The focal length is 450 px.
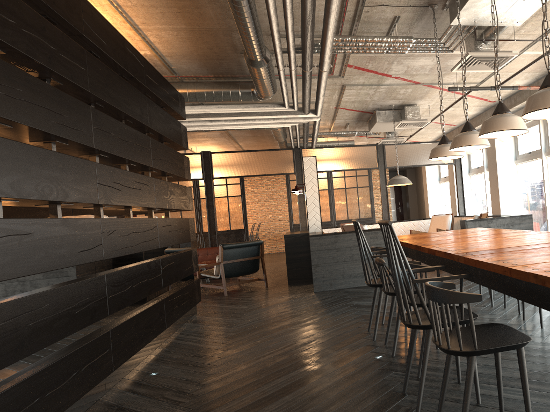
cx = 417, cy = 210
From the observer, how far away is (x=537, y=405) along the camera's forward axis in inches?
91.8

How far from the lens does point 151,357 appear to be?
3.82m

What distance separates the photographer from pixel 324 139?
11.8m

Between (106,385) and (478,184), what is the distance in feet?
32.0

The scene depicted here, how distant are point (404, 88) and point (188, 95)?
10.7ft

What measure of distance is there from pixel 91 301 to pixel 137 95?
6.63 ft

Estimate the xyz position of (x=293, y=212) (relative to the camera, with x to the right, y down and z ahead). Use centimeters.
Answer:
(-315, 6, 1143)

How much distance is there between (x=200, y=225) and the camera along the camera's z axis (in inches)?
428

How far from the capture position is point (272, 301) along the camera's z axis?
237 inches

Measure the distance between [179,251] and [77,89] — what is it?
2.52 meters

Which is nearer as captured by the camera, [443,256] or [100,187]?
[443,256]

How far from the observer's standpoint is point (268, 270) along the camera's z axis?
9746 millimetres

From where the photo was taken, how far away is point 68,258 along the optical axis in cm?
262

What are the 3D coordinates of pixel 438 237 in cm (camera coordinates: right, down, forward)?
(21, 25, 423)

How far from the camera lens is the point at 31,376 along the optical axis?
219 cm

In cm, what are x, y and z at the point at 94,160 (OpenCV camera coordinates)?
(-242, -38, 335)

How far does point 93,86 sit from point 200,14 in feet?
4.97

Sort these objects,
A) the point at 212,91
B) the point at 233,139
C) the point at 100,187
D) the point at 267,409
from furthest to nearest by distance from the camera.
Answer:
the point at 233,139
the point at 212,91
the point at 100,187
the point at 267,409

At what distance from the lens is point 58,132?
2619 millimetres

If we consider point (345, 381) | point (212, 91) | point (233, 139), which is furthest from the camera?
point (233, 139)

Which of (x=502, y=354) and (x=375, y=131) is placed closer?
(x=502, y=354)

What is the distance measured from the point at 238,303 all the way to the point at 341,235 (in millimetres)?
1668

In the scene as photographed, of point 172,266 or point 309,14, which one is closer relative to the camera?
point 309,14
